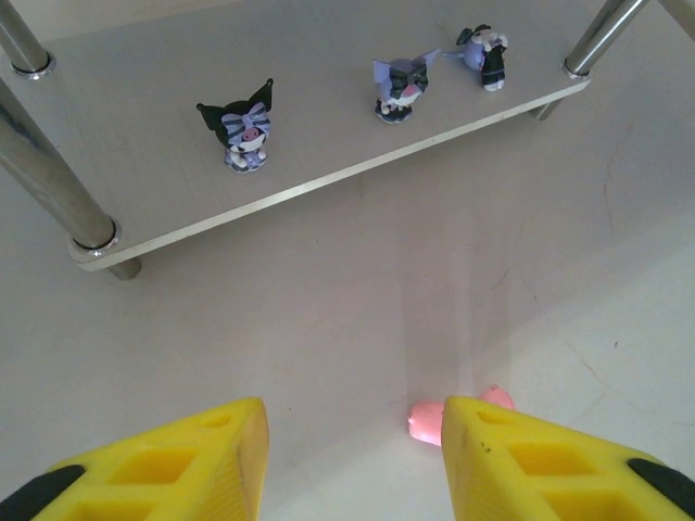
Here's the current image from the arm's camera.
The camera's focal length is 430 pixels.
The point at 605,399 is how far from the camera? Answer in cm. 37.1 cm
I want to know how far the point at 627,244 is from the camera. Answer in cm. 43.8 cm
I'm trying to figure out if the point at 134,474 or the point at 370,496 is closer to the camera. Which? The point at 134,474
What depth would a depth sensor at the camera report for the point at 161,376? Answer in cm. 32.2 cm
